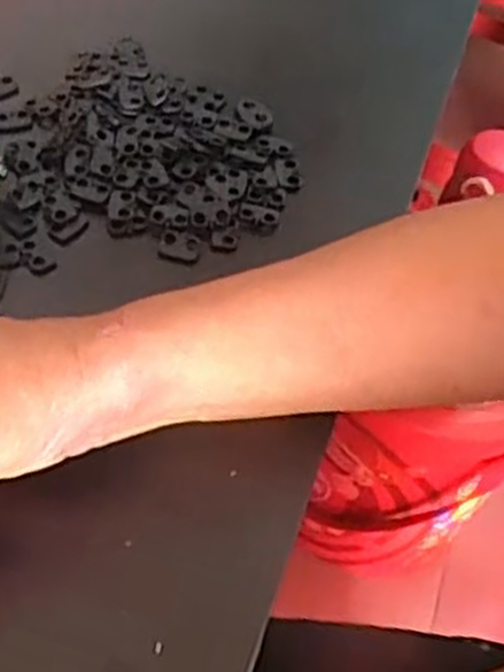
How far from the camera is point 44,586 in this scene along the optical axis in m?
0.376

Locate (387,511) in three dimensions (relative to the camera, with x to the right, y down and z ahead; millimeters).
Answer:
(134, 176, 987)

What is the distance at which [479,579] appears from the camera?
1270mm

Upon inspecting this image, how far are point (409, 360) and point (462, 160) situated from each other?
420 mm

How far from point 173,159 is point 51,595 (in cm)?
20.0

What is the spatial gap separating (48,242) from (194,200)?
0.227ft

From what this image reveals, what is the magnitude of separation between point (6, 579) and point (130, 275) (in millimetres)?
137

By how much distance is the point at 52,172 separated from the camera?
42.1cm

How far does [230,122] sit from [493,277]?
169 mm

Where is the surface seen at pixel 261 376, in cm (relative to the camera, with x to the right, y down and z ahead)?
(0.2, 1.3, 31.7)

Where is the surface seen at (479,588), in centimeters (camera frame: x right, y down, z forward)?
(28.5, 32.1, 127.5)

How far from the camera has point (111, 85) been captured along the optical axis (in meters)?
0.453

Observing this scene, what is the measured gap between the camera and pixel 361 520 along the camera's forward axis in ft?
3.290

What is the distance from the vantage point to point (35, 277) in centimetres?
39.0

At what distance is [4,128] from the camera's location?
43.6cm

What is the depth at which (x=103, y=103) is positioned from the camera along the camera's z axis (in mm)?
446

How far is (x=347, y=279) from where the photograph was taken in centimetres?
32.9
